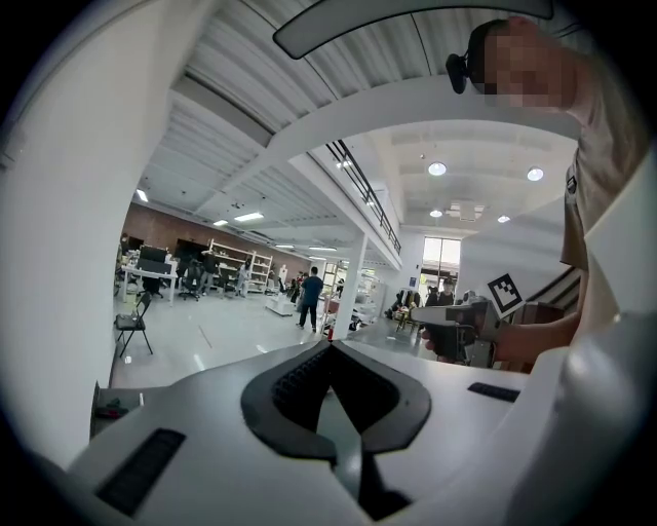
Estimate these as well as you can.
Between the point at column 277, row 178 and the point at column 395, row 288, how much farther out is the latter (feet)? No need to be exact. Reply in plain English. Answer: About 16 feet.
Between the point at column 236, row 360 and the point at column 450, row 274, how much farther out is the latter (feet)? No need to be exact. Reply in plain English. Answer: About 14 feet.
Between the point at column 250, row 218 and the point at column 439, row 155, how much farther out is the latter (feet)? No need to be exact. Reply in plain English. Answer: About 2 feet.
